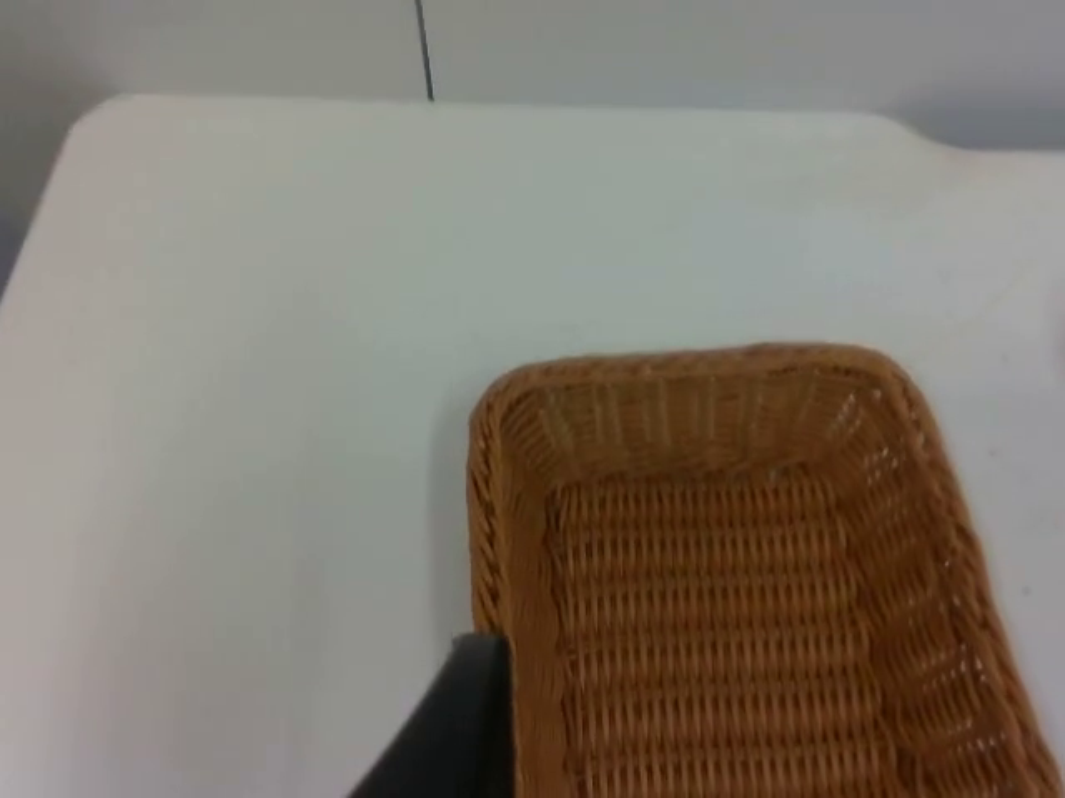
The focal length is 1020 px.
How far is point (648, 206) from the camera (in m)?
0.581
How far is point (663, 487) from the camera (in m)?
0.480
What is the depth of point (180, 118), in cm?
61.7
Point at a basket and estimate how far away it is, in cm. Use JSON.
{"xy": [699, 368], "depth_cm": 44.4}
